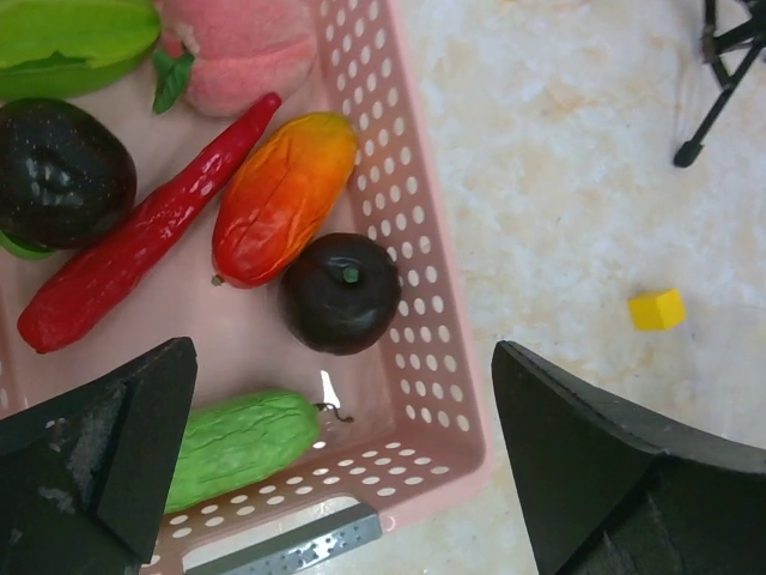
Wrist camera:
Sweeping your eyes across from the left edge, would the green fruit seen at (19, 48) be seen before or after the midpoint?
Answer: before
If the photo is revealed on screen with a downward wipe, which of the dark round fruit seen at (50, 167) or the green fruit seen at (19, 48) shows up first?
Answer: the green fruit
